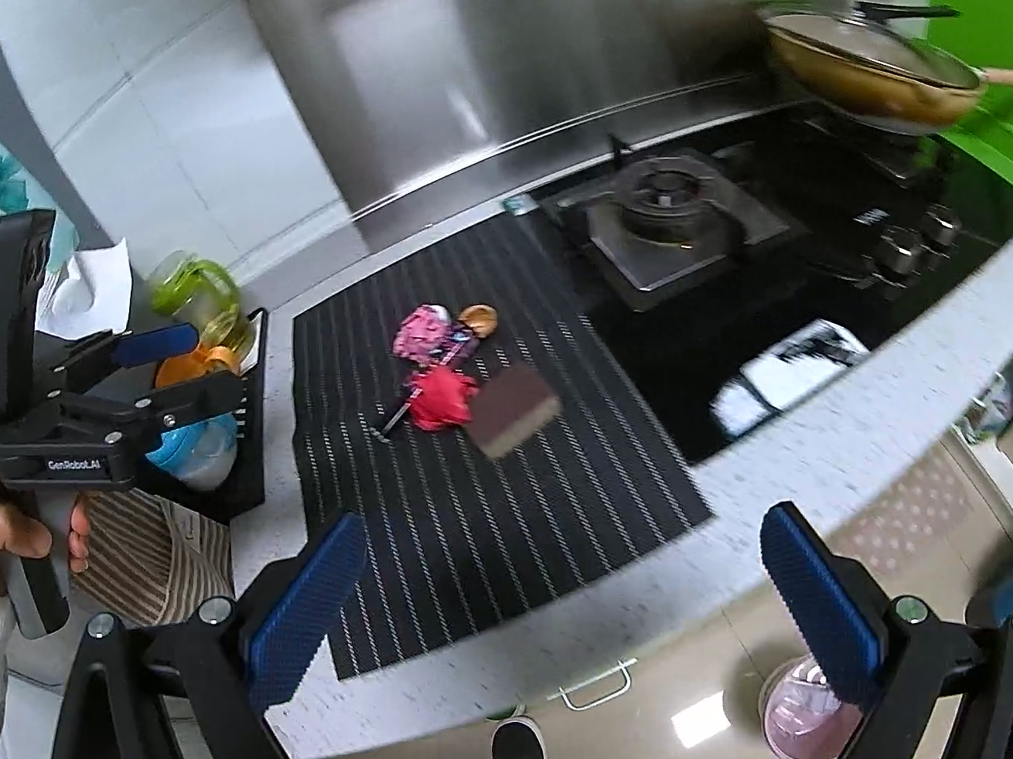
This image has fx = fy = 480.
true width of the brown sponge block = 0.07 m
